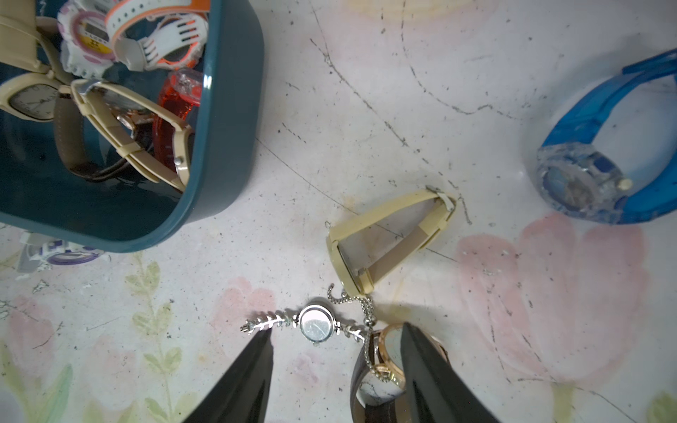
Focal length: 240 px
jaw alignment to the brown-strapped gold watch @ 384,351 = 0.028 meters to the right, 0.043 meters down
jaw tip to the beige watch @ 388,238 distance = 0.079 meters
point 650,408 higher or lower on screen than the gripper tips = lower
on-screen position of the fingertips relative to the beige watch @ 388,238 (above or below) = below
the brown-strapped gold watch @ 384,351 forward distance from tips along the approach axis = 0.026 meters
